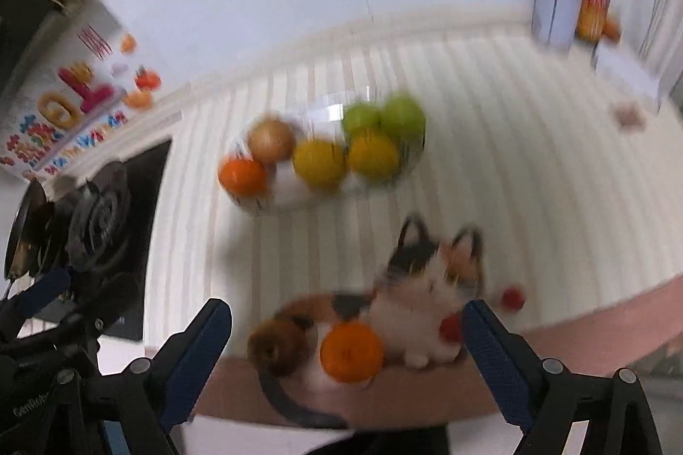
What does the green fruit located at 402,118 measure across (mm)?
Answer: 51 millimetres
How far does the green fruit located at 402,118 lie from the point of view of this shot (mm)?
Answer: 320 millimetres
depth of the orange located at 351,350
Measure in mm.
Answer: 264 millimetres
